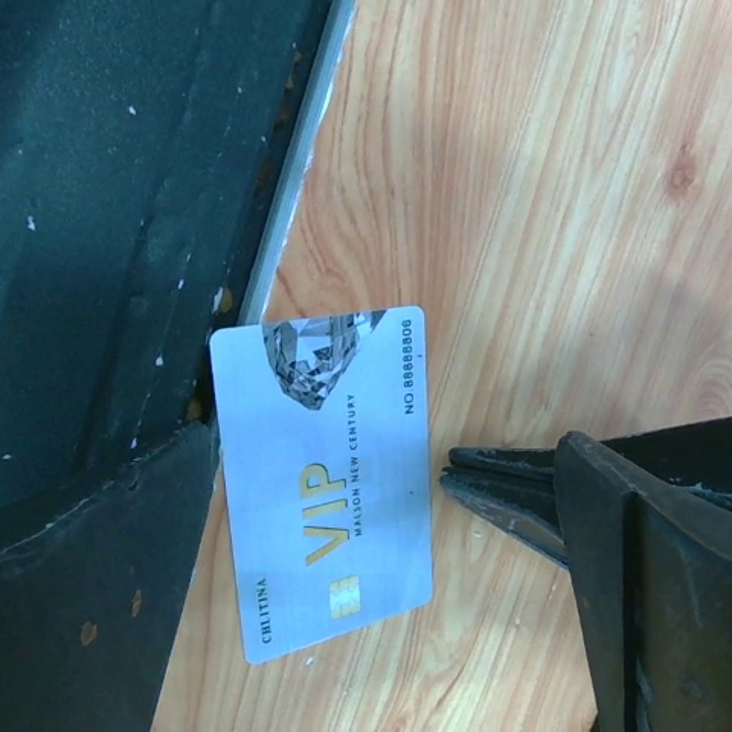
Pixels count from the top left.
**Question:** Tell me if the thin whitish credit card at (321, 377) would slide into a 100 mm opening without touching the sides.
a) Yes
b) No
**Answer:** a

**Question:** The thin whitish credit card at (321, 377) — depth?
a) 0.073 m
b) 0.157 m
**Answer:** b

